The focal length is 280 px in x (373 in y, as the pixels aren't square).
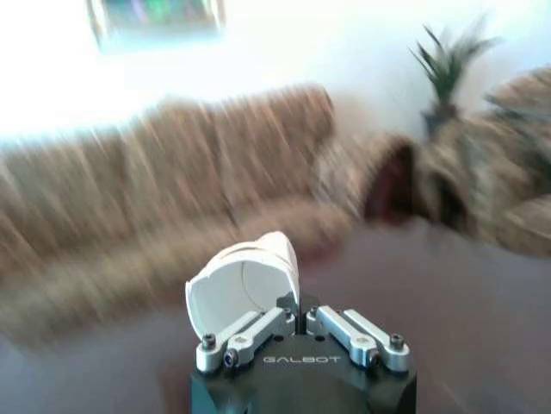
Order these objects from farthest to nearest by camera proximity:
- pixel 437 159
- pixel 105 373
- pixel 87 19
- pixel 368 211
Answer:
pixel 87 19 > pixel 368 211 > pixel 437 159 > pixel 105 373

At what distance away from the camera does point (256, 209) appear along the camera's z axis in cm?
148.4

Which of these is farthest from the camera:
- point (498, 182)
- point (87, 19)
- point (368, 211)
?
point (87, 19)

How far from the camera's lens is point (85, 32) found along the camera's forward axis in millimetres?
1662

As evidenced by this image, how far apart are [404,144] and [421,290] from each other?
82.5 cm

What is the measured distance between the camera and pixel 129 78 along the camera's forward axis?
5.703 feet

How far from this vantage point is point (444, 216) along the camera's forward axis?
1159 millimetres

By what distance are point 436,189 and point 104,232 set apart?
1606mm

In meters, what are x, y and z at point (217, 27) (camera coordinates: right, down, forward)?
(-0.398, -0.890, 1.798)

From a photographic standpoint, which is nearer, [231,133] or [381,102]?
[231,133]

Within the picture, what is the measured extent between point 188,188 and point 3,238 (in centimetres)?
80.4

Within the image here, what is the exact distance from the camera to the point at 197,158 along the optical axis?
159.4cm

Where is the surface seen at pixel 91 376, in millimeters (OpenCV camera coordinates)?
(-255, 168, 376)

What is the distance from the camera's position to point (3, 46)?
1.604 meters

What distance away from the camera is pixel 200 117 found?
1597 millimetres

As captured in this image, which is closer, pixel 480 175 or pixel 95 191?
pixel 480 175

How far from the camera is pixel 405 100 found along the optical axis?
7.064 feet

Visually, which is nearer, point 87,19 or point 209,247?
point 209,247

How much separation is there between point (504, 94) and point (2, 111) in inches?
99.80

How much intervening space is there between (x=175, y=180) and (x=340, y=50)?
1.337 m

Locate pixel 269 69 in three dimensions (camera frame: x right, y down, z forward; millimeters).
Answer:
(-69, -726, 1910)

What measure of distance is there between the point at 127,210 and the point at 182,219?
0.293 meters

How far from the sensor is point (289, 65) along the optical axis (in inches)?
76.28
